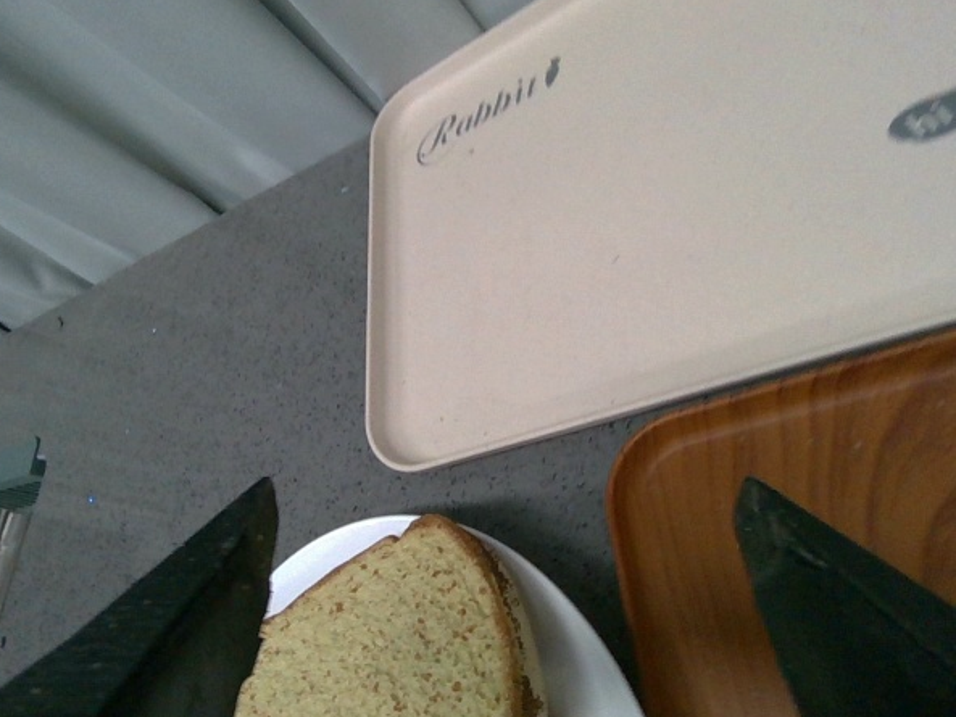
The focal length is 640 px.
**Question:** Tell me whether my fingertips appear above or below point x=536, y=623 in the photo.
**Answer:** above

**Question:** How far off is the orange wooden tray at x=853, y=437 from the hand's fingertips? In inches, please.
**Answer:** 6.4 inches

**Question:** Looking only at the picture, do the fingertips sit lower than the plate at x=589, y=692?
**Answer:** no

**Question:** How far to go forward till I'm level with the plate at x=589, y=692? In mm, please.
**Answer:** 41 millimeters

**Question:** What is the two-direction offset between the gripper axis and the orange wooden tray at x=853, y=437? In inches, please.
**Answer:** right by 4.9 inches and down by 2.3 inches

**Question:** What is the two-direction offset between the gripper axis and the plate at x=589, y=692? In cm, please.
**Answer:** right by 3.7 centimeters and down by 12.0 centimeters

